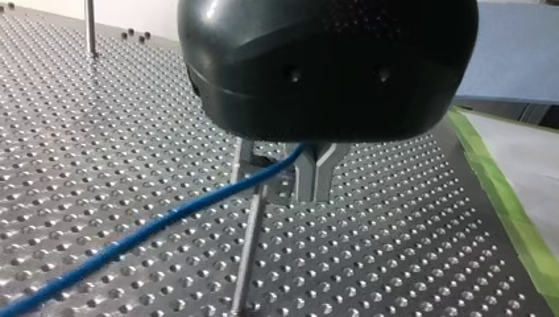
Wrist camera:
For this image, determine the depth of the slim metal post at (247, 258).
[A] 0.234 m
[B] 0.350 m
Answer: [A] 0.234 m
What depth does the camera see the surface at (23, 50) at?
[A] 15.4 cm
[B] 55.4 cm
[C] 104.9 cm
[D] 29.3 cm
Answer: [B] 55.4 cm
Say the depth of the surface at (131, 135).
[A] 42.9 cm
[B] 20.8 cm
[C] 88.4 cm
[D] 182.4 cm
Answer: [A] 42.9 cm
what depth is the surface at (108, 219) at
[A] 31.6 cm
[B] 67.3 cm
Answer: [A] 31.6 cm
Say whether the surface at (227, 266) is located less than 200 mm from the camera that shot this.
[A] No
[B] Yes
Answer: [A] No
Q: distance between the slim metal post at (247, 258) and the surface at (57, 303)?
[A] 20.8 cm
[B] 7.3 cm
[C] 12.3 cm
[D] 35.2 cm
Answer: [C] 12.3 cm
